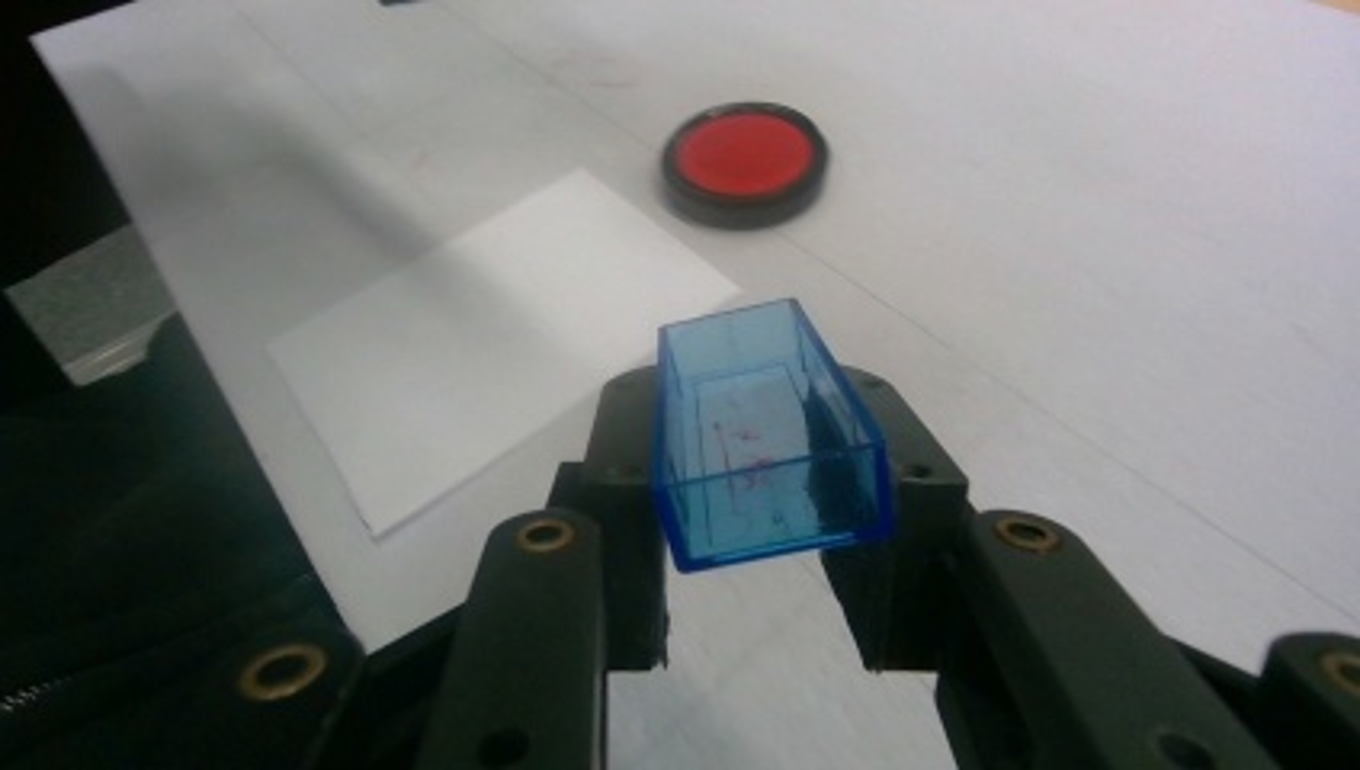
- What is the longest dimension of the paper? [cm]
= 15
- distance the paper at (482, 348) and the dark sleeve at (145, 482)
[cm]
= 13
